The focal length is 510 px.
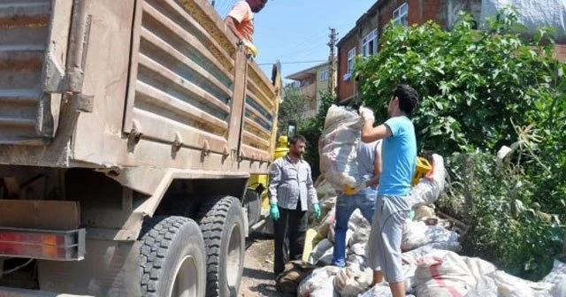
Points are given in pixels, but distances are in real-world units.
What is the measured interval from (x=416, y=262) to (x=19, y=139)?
10.5ft

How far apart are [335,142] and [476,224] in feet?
5.67

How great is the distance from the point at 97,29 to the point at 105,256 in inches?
40.5

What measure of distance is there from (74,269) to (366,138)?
2085 mm

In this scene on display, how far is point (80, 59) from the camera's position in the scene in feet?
6.20

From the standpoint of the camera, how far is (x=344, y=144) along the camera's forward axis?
16.2 feet

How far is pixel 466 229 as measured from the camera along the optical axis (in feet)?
17.4

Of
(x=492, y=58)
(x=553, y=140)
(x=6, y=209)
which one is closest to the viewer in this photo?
(x=6, y=209)

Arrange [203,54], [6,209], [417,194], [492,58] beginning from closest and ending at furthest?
1. [6,209]
2. [203,54]
3. [417,194]
4. [492,58]

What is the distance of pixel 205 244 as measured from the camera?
11.9 feet

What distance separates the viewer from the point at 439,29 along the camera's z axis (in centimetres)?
862

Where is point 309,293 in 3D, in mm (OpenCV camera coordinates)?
(234, 1263, 4387)

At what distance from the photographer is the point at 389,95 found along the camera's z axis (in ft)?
26.3

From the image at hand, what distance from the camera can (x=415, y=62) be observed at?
7.88 meters

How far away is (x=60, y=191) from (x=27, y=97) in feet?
2.07

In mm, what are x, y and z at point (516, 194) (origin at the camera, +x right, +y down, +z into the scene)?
(2182, 426, 4730)

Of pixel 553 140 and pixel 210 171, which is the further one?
pixel 553 140

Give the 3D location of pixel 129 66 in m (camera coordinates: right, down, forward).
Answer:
(-0.70, -0.38, 2.32)

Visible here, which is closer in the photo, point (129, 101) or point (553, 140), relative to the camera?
point (129, 101)

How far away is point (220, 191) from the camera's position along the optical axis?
173 inches

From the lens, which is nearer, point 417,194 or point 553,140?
point 553,140

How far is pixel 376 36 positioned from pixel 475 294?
1633cm

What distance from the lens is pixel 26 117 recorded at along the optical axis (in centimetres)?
191
